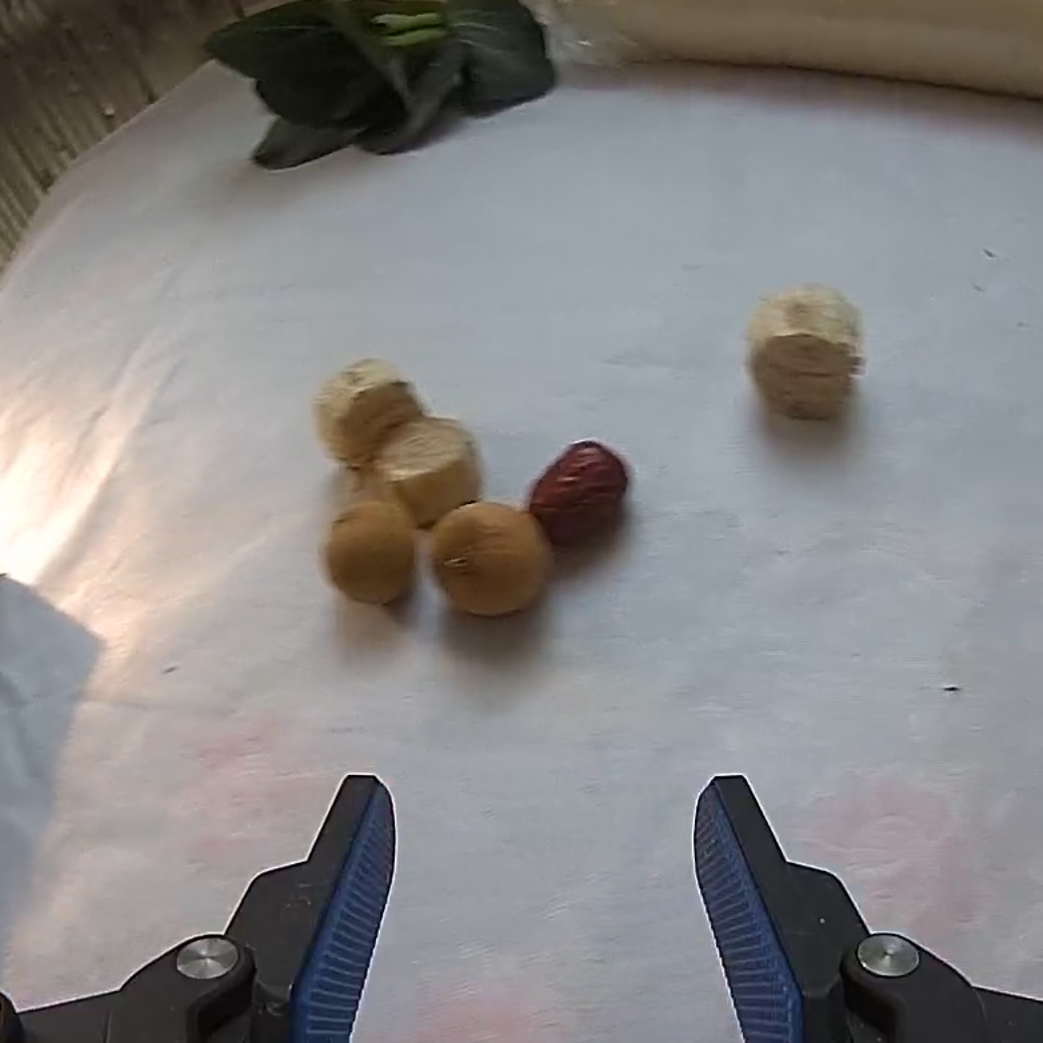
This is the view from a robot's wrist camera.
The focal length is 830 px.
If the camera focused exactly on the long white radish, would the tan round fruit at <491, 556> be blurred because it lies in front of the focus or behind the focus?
in front of the focus
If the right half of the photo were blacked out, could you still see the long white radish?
no
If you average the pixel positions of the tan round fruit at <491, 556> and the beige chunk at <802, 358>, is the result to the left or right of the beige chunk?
left
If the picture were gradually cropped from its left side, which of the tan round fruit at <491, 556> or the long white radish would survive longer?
the long white radish
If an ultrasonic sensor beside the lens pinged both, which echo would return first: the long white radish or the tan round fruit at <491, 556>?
the tan round fruit
